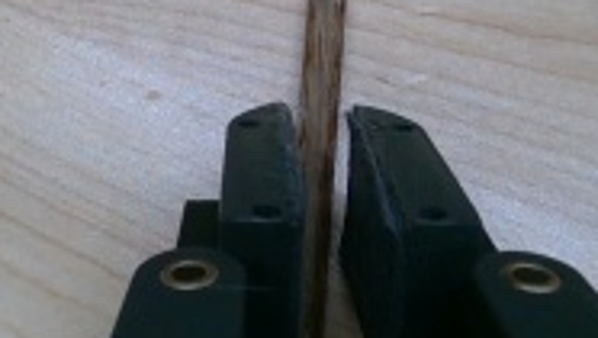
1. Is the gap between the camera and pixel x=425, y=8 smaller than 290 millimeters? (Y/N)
Y
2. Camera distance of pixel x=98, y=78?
120 millimeters
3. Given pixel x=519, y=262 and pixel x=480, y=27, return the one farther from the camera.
Pixel x=480, y=27
